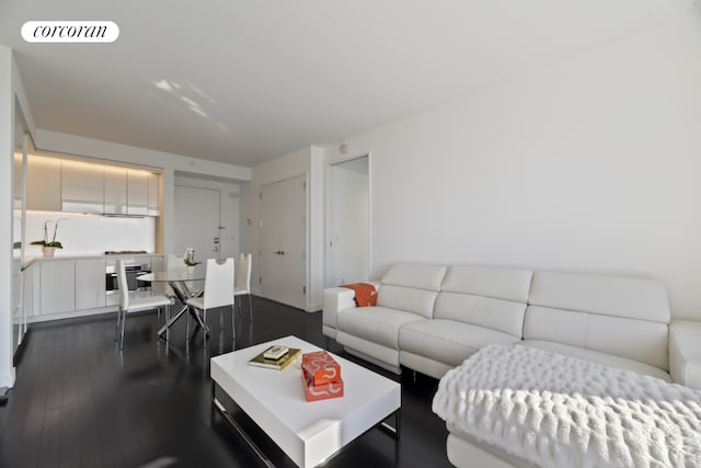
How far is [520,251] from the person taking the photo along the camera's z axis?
273cm

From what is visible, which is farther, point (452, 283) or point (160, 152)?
point (160, 152)

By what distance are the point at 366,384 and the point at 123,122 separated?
4221 mm

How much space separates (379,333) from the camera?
253cm

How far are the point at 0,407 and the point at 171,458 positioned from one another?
1504mm

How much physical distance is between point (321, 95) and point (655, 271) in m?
3.15

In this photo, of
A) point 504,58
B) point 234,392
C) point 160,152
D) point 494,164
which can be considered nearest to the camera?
point 234,392

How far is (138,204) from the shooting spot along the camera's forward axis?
4953 mm

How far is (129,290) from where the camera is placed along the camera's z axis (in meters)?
4.54

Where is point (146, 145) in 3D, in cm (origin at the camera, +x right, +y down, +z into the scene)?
(-319, -139, 463)

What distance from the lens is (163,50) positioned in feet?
7.61

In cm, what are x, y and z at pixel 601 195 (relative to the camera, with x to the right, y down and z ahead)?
(196, -30, 230)

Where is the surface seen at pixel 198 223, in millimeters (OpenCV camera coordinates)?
(-3098, -224, 6051)

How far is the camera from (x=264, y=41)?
87.1 inches

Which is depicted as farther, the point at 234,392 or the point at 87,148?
the point at 87,148

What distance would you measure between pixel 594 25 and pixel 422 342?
8.42 feet

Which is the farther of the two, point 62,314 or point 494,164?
point 62,314

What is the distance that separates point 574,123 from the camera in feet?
7.97

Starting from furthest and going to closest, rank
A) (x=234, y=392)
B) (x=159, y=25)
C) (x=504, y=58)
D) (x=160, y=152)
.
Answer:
(x=160, y=152)
(x=504, y=58)
(x=159, y=25)
(x=234, y=392)

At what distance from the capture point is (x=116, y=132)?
4.05 metres

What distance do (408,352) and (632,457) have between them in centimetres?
147

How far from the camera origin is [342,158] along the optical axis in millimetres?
4453

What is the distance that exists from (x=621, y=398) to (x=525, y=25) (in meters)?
2.29
